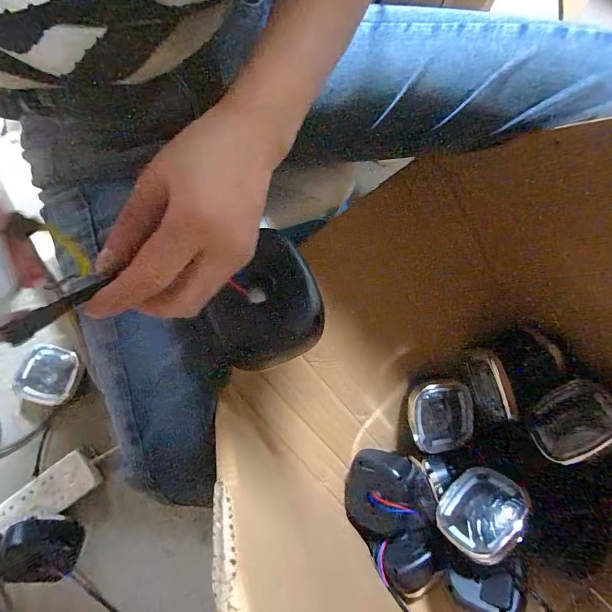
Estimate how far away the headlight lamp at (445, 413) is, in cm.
62.8
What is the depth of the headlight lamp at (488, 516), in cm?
52.2
